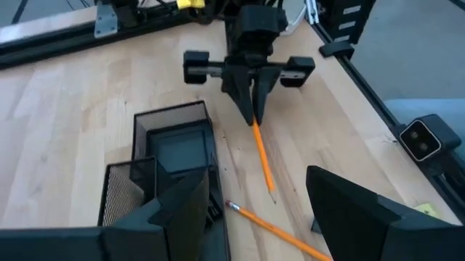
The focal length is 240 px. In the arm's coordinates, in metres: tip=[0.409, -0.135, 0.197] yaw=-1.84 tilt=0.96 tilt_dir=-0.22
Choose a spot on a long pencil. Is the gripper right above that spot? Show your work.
Long pencil: at (285, 235)
Going straight down, the gripper lands at: (256, 246)
Gap right in the image ~ 0.033 m
Gap up in the image ~ 0.010 m
Image right, in the arm's axes = (cos(yaw), sin(yaw)) = (cos(-1.84), sin(-1.84)) = (-0.266, -0.964)
Image up, in the arm's axes = (-sin(yaw), cos(yaw)) = (0.964, -0.266)
Move = gap right * image right + gap up * image up = 0.033 * (-0.266, -0.964) + 0.010 * (0.964, -0.266) = (0.001, -0.034) m
Goal = tip + move = (0.409, -0.135) + (0.001, -0.034) = (0.410, -0.169) m
Distance to move = sqrt(0.001**2 + (-0.034)**2) = 0.034 m
Lined up (within 0.02 m)? 0.034 >= 0.02, so no
